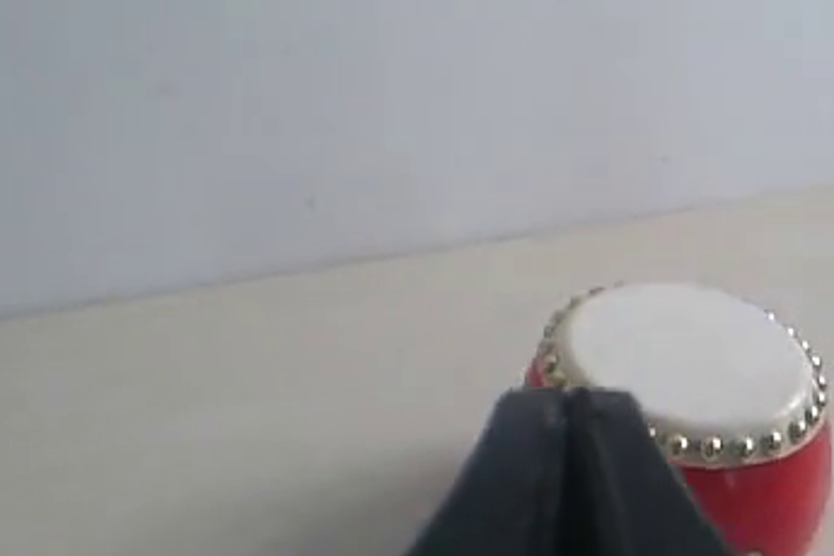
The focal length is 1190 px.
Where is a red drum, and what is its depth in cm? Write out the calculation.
Position in the image: (728, 383)
Edges: (589, 293), (826, 499)
Apparent span = √((826 − 589)² + (499 − 293)²) = 314 px
True span ≈ 13.0 cm
Distance from the camera = focal length × true span / apparent span = 1190 × 13.0 / 314 = 49.3 cm
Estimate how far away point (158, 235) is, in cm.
67.8
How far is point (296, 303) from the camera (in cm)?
69.2
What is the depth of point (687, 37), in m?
0.779
